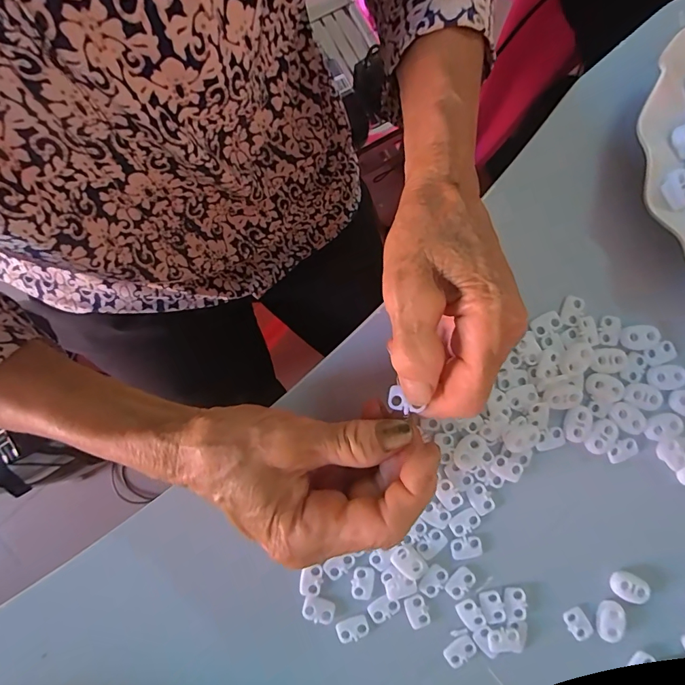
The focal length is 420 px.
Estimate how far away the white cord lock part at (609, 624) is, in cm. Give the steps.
Opposite edges: (611, 600), (611, 643)
Physical span ≈ 2.5 cm
Span in the image = 643 - 600 = 43 px
Depth = focal length * physical span / span in the image = 420 * 2.5 / 43 = 24.4 cm
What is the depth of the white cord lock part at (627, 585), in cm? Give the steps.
Opposite edges: (609, 577), (649, 597)
Physical span ≈ 2.6 cm
Span in the image = sqrt((649 - 609)^2 + (597 - 577)^2) = 45 px
Depth = focal length * physical span / span in the image = 420 * 2.6 / 45 = 24.3 cm
